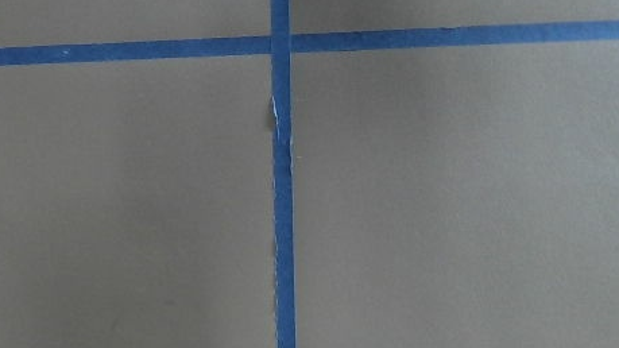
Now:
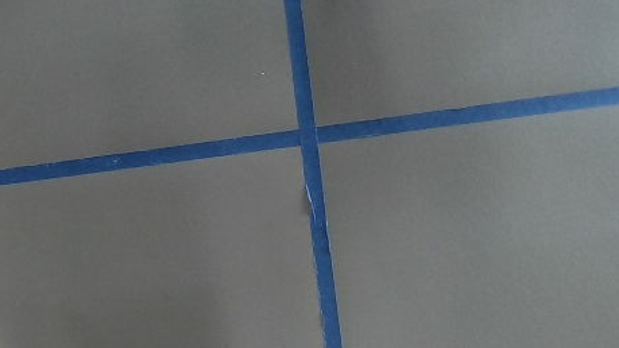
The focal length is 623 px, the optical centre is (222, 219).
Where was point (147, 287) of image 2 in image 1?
[87, 195]
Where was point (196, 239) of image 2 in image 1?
[145, 146]
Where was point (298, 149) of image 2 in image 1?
[268, 57]
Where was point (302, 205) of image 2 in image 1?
[266, 119]
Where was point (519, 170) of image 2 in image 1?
[509, 102]
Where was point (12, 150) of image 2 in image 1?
out of view
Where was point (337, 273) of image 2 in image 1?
[297, 197]
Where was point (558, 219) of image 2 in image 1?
[546, 159]
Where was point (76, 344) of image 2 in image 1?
[2, 250]
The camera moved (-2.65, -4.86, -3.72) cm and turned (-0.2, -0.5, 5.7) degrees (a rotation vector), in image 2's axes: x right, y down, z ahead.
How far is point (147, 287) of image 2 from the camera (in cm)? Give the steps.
Match in image 1: (87, 195)
Lens distortion: small
With the camera's turn undone = (87, 195) rotated by (0.2, 0.5, -5.7) degrees = (91, 206)
Shift in y = 206 - 287 = -81 px
Pixels from centre = 206 - 219 = -13 px
Depth = (focal length * move down - pixels from centre * move ahead) / shift = (623 * (-4.86) - (-13) * (-3.72)) / (-81) = (-3027.78 - 48.36) / (-81) = -3076.14 / (-81) = 38.0 cm
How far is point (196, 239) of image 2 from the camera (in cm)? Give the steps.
Match in image 1: (145, 146)
Lens distortion: small
With the camera's turn undone = (145, 146) rotated by (0.2, 0.5, -5.7) degrees = (144, 152)
Shift in y = 152 - 239 = -87 px
Pixels from centre = 152 - 219 = -67 px
Depth = (focal length * move down - pixels from centre * move ahead) / shift = (623 * (-4.86) - (-67) * (-3.72)) / (-87) = (-3027.78 - 249.24) / (-87) = -3277.02 / (-87) = 37.7 cm
